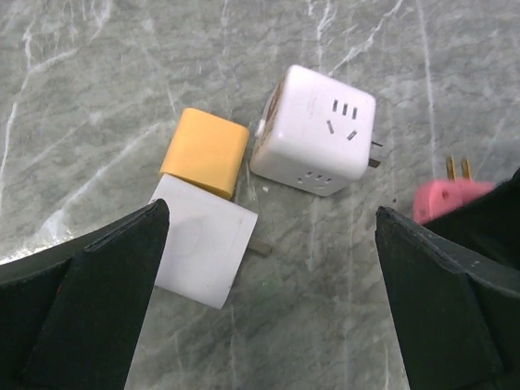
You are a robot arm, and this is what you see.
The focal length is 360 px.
Prompt: After a horizontal flip of the image, would the white cube socket adapter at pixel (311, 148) sit on the right side of the pink plug at pixel (437, 197)?
Response: yes

Prompt: After a horizontal flip of the picture, would the white cube socket adapter sit further to the right or left than the pink plug at pixel (437, 197)?
Response: right

